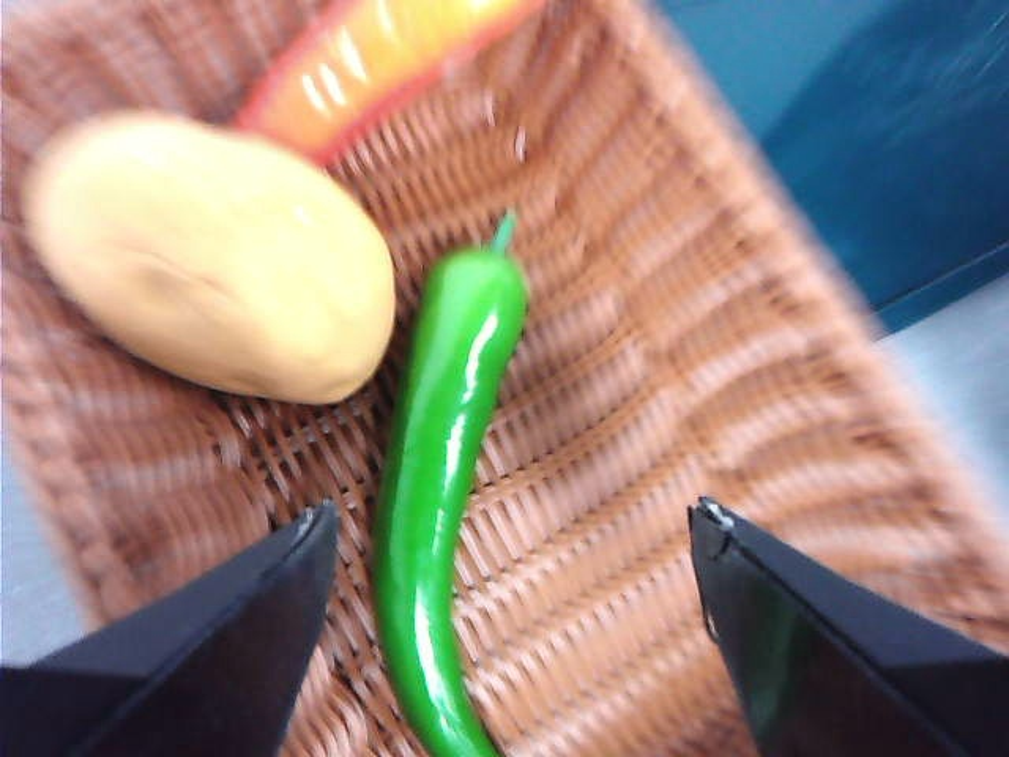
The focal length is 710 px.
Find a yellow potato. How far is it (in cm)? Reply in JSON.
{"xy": [207, 261], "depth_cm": 17.9}
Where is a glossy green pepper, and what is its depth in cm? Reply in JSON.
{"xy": [443, 475], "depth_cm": 20.8}
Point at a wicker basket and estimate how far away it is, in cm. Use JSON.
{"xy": [662, 396], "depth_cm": 24.7}
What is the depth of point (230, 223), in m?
0.182
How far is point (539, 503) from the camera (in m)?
0.234
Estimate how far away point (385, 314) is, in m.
0.209
